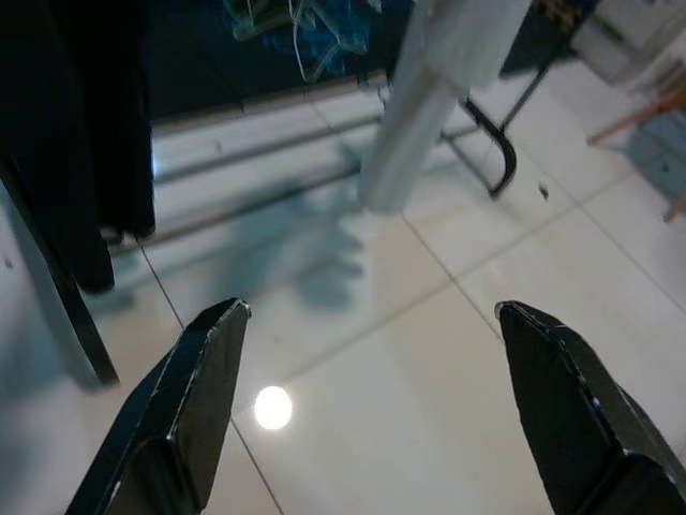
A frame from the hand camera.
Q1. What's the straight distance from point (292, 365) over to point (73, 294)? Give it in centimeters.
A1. 36.5 cm

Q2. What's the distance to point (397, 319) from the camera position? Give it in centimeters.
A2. 89.2 cm

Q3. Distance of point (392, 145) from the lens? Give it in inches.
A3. 27.4 in

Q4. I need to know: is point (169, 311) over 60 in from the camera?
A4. no

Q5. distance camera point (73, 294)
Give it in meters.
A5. 0.600 m

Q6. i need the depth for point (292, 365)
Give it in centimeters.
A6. 78.5 cm

